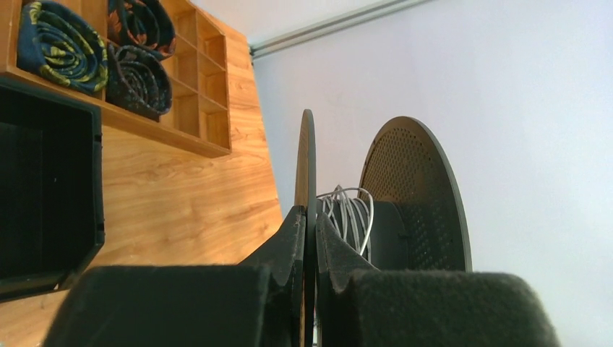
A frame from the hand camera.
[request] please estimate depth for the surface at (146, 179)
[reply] 45.4 cm.
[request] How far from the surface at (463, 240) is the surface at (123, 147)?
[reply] 44.2 cm.
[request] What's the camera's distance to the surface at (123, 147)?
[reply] 42.7 cm.
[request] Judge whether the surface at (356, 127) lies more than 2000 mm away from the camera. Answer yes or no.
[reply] No.
